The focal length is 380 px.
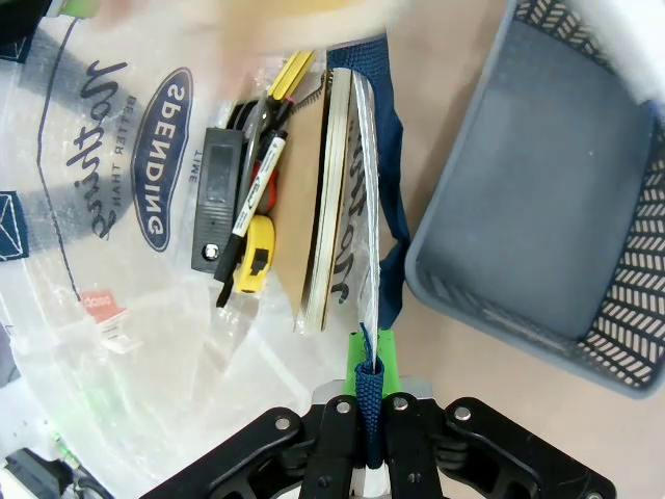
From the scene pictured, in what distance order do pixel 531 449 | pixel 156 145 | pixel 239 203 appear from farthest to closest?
pixel 239 203 → pixel 156 145 → pixel 531 449

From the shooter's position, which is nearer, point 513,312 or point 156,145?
point 156,145

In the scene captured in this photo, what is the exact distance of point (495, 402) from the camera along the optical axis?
1.093 feet

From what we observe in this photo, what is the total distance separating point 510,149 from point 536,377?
0.226 meters

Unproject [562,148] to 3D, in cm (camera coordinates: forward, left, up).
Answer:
(31.0, -22.4, 10.6)

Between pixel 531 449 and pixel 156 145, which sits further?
pixel 156 145

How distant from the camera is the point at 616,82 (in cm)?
29.3

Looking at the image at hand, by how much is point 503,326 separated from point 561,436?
0.209m

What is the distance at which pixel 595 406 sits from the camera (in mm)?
319

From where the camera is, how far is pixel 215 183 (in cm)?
29.2

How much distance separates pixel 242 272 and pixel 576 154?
0.333 meters

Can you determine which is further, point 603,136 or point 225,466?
point 603,136

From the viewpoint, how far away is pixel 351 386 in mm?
111

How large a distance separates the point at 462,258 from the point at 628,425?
305 millimetres

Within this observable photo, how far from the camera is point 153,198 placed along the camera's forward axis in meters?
0.272

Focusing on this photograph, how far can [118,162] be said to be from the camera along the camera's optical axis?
23.4cm

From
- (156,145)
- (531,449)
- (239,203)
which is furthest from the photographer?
(239,203)

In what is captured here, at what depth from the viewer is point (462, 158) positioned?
0.324 m

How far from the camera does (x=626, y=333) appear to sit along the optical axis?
0.250 meters

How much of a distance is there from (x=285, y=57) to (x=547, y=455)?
36.2 cm

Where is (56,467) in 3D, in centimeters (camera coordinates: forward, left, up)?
(53.2, 56.9, -43.3)

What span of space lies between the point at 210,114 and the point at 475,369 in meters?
0.339

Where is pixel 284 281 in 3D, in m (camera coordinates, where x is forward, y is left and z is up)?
(0.286, 0.038, -0.019)
